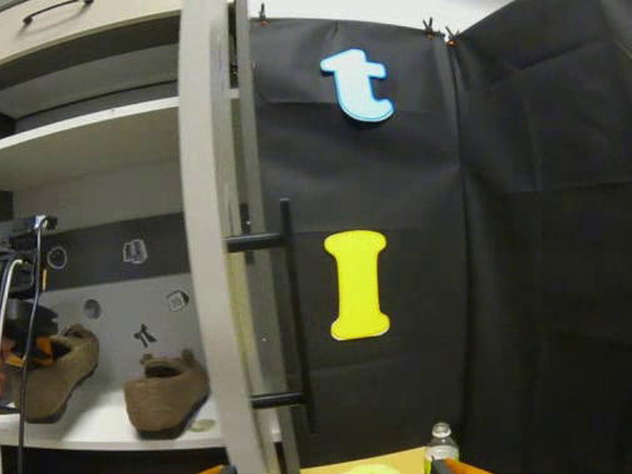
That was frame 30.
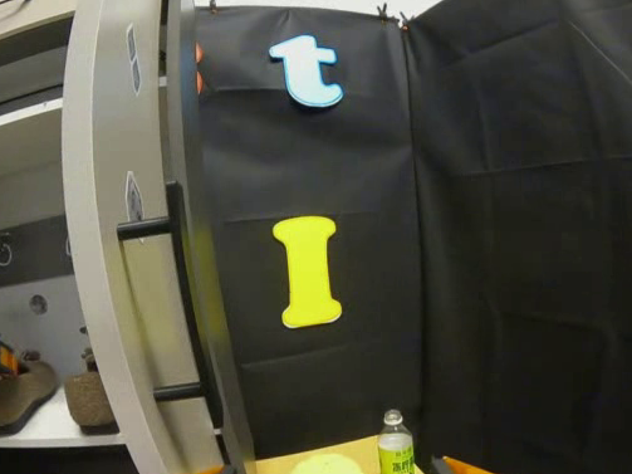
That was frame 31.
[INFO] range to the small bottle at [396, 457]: 60.9 centimeters.
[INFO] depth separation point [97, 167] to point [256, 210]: 87.3 centimeters.
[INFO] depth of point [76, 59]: 15.2 centimeters.
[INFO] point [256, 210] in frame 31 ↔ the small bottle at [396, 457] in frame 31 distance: 73.6 centimeters.
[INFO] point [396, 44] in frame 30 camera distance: 119.6 centimeters.
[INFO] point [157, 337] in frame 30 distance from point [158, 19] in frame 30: 62.2 centimeters.
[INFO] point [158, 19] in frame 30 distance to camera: 43.6 centimeters.
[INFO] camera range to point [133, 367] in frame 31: 16.5 centimeters.
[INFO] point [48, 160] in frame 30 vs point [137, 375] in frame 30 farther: Point [137, 375] in frame 30.
